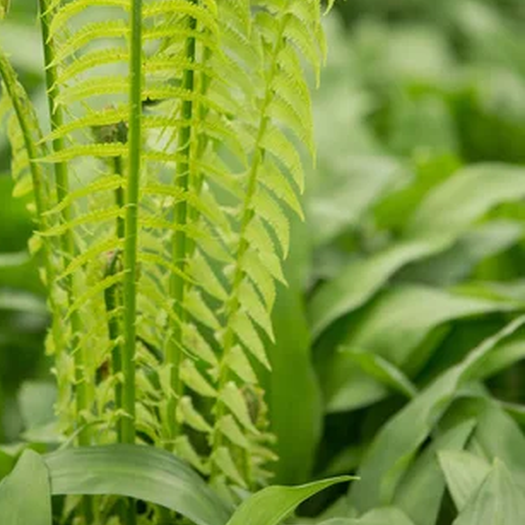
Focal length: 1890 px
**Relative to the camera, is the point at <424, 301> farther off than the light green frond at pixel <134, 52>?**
yes

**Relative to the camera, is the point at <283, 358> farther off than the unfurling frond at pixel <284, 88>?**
yes

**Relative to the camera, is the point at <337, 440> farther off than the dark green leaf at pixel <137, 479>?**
yes

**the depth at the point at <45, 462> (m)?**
1.096 m

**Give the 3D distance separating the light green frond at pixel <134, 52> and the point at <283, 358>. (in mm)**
332 mm

